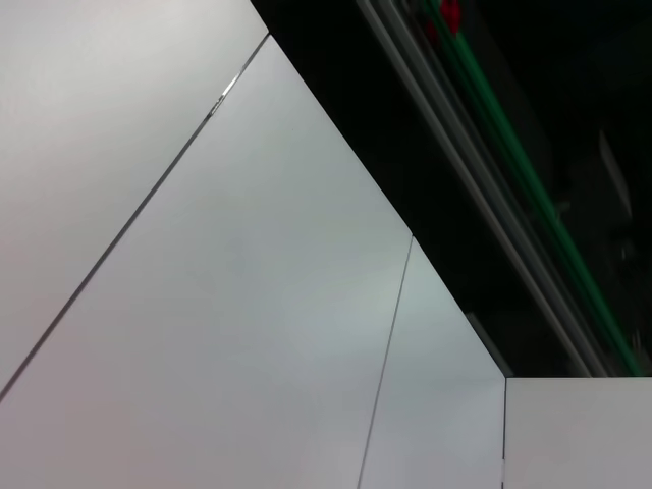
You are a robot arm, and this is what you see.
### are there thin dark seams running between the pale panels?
yes, there are

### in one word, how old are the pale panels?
unknown

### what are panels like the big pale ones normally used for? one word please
covering

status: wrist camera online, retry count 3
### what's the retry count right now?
it's 3

### What's the z-distance of the pale panelled walls at pixel [205, 307] from the camera in cm? A rough figure will do.
56 cm.

### What distance separates the surface at [272, 143] from the camera in cm? A rough figure will do.
70 cm.

